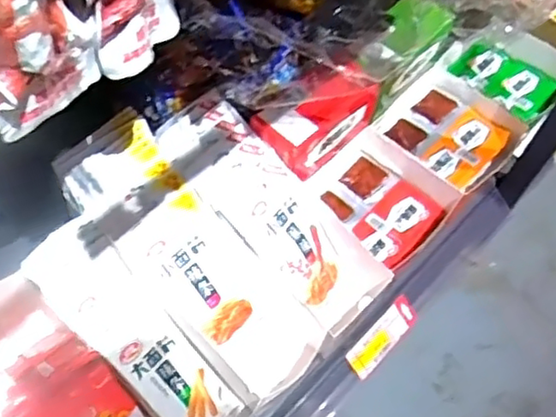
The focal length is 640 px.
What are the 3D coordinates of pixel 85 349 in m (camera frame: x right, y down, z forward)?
(-0.171, 0.125, 0.550)

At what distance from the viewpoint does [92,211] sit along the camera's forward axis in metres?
0.592

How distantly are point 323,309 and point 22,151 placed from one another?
37.7cm

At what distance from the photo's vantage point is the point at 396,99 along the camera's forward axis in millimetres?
859

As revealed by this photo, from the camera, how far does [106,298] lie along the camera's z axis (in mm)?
596

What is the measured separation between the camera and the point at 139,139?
62.9cm

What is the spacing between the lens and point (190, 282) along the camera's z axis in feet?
2.116

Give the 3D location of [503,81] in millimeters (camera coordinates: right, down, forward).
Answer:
(318, -179, 937)

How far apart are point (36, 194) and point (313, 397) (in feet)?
1.288

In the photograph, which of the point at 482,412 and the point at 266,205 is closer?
the point at 266,205

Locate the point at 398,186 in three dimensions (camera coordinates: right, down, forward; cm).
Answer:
(14.8, -2.7, 79.8)

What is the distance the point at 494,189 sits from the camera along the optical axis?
85.1cm

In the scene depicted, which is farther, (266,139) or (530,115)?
(530,115)

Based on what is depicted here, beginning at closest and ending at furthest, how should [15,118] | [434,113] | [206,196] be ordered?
[15,118] < [206,196] < [434,113]

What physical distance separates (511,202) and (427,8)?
0.898ft

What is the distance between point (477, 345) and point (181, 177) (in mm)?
455

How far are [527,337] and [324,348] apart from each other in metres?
0.324

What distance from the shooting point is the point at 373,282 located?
0.695 metres

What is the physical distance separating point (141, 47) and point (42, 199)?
35.3cm

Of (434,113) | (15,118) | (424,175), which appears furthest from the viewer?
(434,113)

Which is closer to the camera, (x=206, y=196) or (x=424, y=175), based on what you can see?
(x=206, y=196)

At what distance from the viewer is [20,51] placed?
34.3 centimetres

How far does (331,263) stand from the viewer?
0.714 meters
